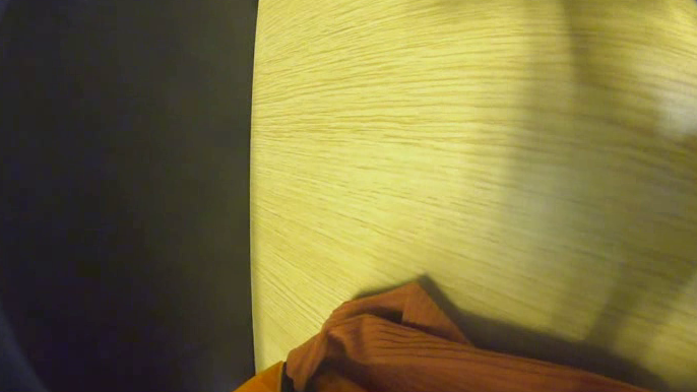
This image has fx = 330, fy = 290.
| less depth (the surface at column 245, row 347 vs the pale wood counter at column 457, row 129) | The pale wood counter at column 457, row 129. |
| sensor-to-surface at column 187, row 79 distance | 20.2 centimeters. |
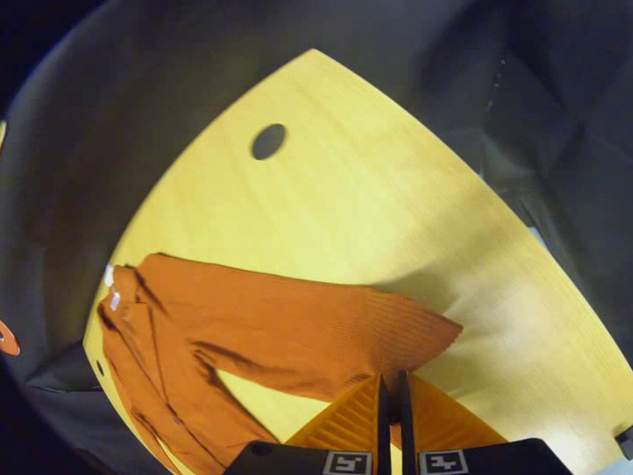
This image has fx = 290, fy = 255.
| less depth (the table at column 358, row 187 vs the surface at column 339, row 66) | The table at column 358, row 187. |
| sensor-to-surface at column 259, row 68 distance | 37.0 centimeters. |
